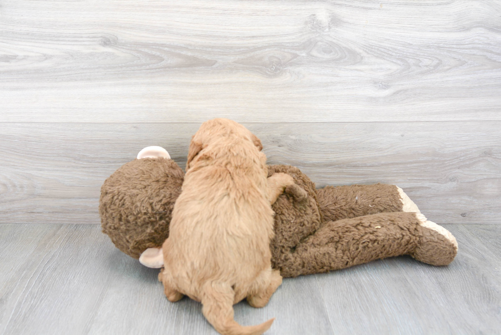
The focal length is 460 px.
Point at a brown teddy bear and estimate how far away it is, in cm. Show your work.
Pixel: (296, 218)
Edge pixels: (99, 200), (454, 239)
Size in the image = √((454 - 99)² + (239 - 200)²) = 357 px
Real size ≈ 58.0 cm
Distance from the camera = focal length · real size / size in the image = 460 · 58.0 / 357 = 74.7 cm
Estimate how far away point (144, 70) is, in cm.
79.1
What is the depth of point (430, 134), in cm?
84.7
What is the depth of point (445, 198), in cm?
89.6
